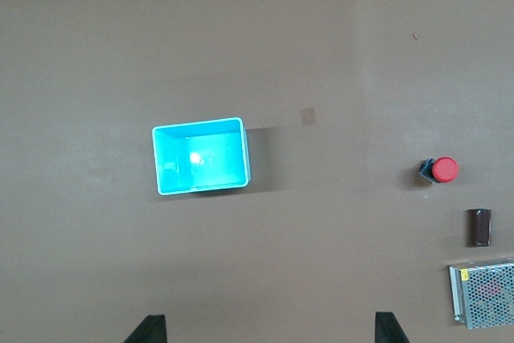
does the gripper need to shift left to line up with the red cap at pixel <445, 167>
no
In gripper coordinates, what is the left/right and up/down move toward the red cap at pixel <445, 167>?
right: 0.235 meters, up: 0.060 meters
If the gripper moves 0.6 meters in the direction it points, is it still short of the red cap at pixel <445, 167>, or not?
no
